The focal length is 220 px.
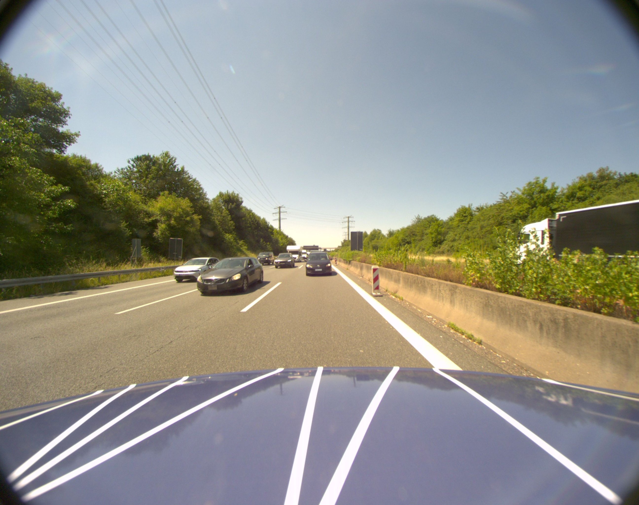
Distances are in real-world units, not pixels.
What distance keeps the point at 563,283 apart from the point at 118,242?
27.2 m

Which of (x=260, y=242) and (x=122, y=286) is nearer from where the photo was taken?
(x=122, y=286)

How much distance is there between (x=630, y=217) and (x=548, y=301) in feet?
46.0

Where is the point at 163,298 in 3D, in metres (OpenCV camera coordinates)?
(-6.32, 1.74, 9.03)

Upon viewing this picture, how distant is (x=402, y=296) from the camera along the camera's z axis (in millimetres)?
7002

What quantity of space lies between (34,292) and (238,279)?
10058 millimetres

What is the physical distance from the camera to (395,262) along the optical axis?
9451 millimetres

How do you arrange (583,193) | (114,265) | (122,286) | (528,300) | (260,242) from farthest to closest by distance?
1. (260,242)
2. (583,193)
3. (114,265)
4. (122,286)
5. (528,300)

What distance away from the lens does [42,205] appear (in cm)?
1379

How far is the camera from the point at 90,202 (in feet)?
62.2

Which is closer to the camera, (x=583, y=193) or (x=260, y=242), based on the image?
(x=583, y=193)

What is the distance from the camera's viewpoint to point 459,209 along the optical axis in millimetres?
45607

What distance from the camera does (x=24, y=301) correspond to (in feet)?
30.6

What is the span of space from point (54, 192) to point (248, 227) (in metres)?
52.3

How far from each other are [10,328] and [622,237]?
22.8 metres

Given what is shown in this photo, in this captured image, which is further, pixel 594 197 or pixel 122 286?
pixel 594 197

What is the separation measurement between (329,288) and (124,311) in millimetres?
7438

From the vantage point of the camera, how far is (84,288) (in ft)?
39.5

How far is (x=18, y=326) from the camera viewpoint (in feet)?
18.7

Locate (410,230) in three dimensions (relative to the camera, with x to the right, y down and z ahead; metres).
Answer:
(25.98, -7.07, 65.00)

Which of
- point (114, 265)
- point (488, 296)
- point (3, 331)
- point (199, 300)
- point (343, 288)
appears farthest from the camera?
point (114, 265)

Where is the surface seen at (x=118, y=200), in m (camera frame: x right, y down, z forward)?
(-20.17, -5.47, 22.34)

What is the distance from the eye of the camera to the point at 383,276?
9.38 m
